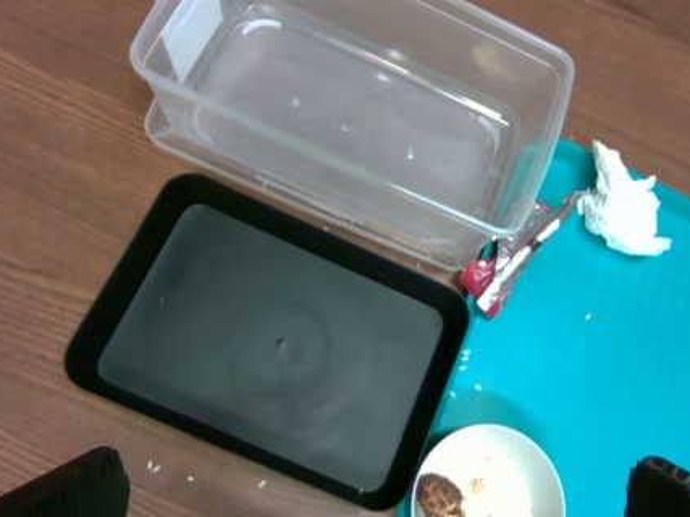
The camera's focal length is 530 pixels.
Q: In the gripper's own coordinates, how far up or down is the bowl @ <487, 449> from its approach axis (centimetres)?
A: The up/down offset of the bowl @ <487, 449> from the tool axis, in the tool frame, is 23.6cm down.
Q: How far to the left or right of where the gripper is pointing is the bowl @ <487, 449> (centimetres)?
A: I need to move sideways to line up with the bowl @ <487, 449>, and the move is 9.0cm right.
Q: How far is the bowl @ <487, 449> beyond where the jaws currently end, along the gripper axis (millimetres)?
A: Counting only the direction the gripper points, the bowl @ <487, 449> is ahead of the jaw tips by 263mm.
